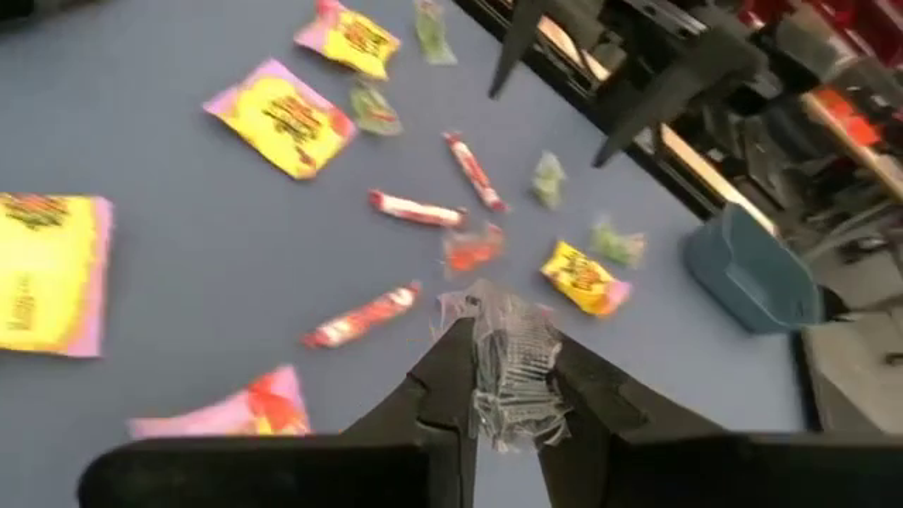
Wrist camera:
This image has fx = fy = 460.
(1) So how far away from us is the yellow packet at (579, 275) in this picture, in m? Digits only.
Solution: 0.387
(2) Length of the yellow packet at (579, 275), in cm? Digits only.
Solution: 7.2
